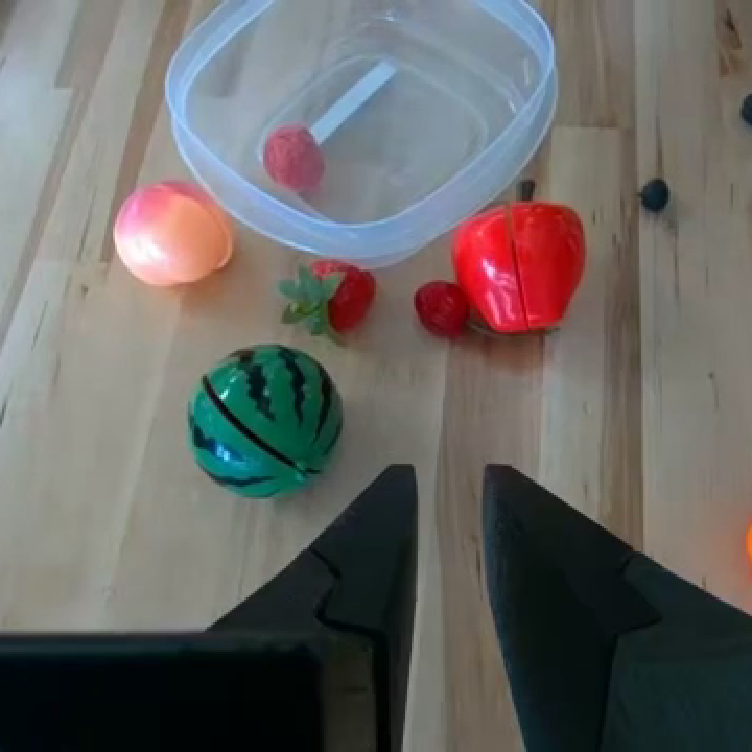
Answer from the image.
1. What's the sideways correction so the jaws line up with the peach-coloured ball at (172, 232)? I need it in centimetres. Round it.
12 left
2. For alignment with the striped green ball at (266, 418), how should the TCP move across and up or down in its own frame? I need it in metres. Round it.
0.06 left, then 0.04 down
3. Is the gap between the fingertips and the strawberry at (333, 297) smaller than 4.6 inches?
No.
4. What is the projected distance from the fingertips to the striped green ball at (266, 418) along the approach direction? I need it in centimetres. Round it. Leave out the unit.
13
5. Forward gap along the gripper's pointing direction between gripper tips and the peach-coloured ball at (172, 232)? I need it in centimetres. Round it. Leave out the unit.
22
